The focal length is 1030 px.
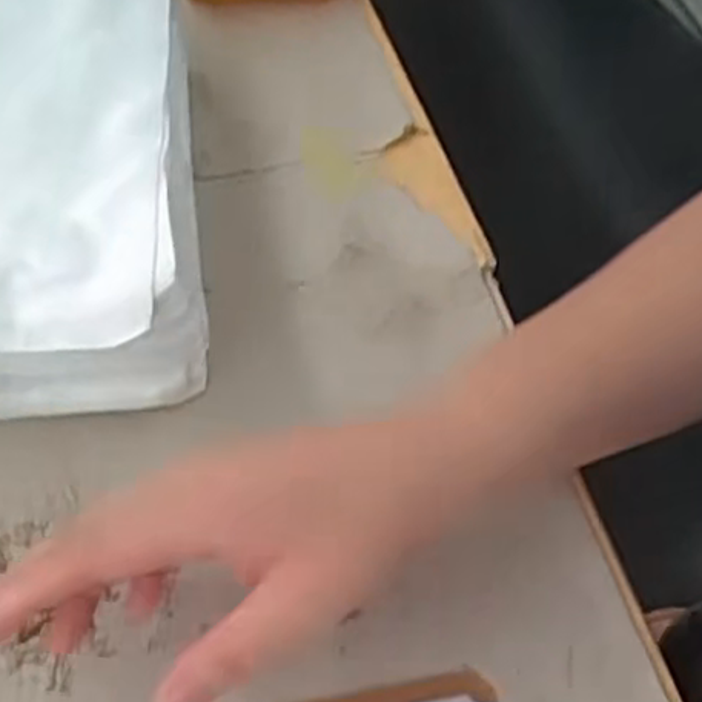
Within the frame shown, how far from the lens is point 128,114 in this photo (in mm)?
442

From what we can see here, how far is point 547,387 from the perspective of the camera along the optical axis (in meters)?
0.38

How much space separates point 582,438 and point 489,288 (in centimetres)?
11.1

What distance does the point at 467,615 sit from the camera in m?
0.37

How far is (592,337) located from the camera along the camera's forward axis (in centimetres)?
39.1

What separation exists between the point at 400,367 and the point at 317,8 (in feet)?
0.80

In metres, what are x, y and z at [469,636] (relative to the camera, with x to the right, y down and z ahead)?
(0.043, 0.106, 0.371)

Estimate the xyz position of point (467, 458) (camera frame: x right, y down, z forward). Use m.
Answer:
(0.040, 0.038, 0.358)

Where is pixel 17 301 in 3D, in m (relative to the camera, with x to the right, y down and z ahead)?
(-0.124, -0.017, 0.381)

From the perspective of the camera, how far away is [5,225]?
0.40m

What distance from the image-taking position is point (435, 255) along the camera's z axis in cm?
49.0

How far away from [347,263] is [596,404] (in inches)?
6.01

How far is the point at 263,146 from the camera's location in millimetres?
538

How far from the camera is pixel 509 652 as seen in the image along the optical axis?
37.1 centimetres

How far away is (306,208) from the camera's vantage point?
511mm
